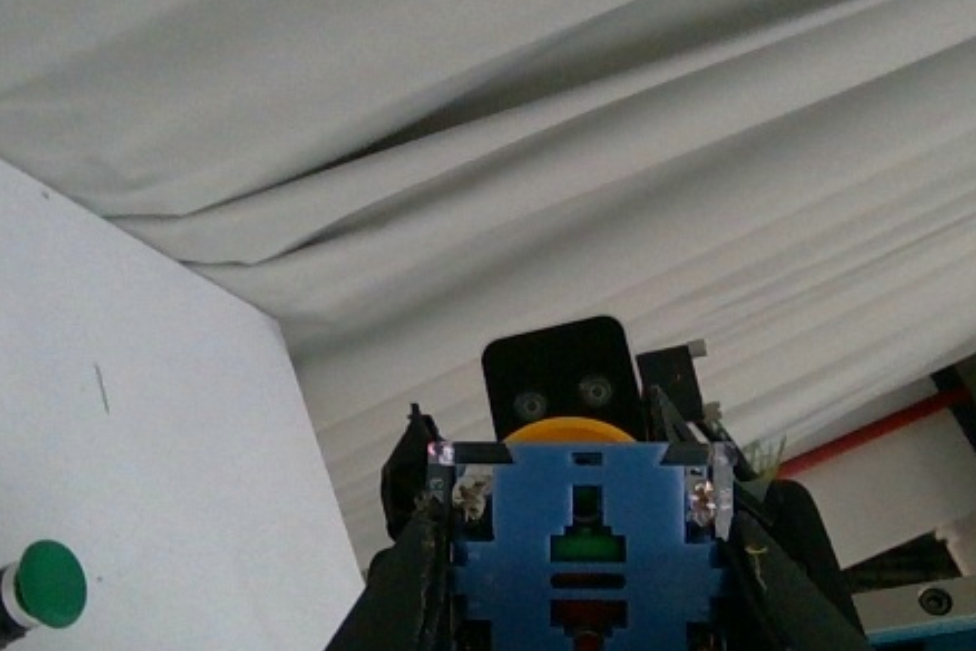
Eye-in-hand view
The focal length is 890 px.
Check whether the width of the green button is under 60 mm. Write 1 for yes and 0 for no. 1
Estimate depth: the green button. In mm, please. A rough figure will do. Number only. 370
